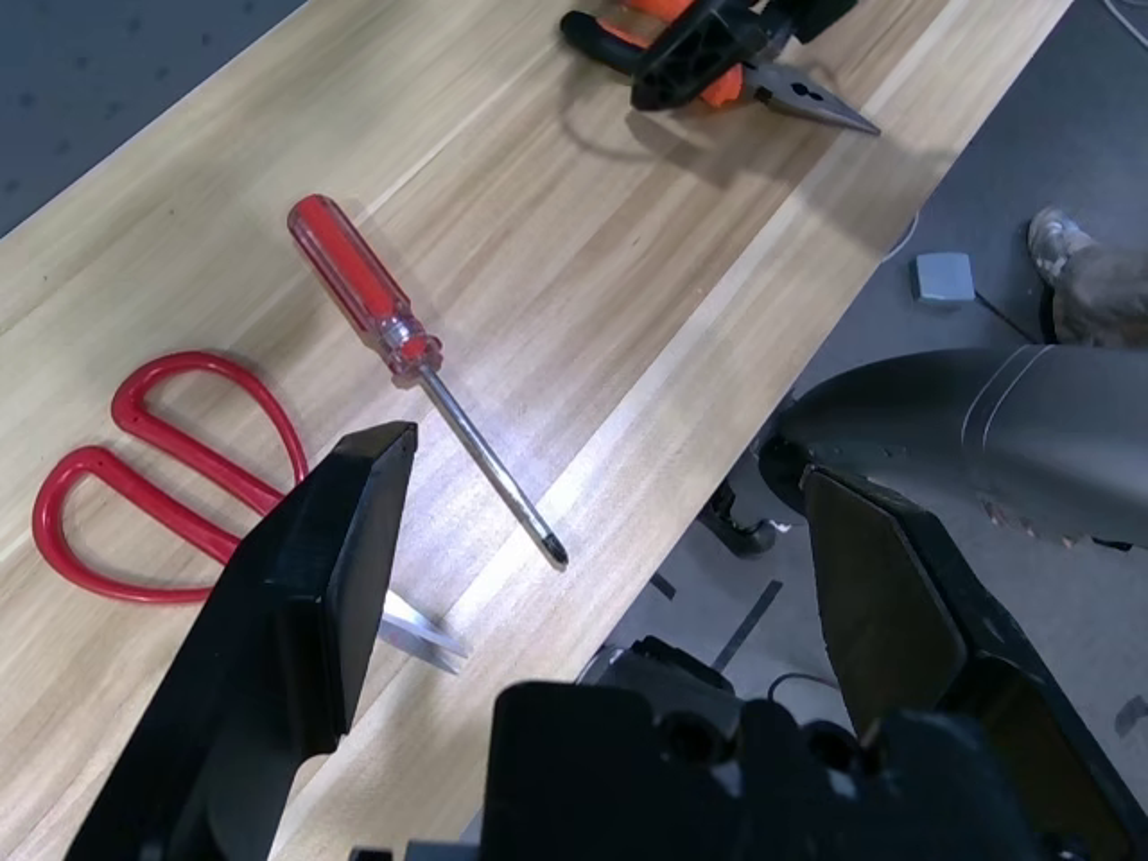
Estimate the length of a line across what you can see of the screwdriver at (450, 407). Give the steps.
Real span ~ 17.7 cm
Endpoints: (300, 203), (566, 564)
Apparent span = sqrt((566 - 300)**2 + (564 - 203)**2) = 448 px
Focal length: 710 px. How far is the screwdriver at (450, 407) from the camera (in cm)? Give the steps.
Depth = focal length * real span / apparent span = 710 * 17.7 / 448 = 28.1 cm
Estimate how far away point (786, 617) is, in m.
0.848
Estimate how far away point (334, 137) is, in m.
0.319
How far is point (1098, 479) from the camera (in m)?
0.351
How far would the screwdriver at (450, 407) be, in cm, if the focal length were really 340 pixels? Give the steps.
Depth = focal length * real span / apparent span = 340 * 17.7 / 448 = 13.4 cm
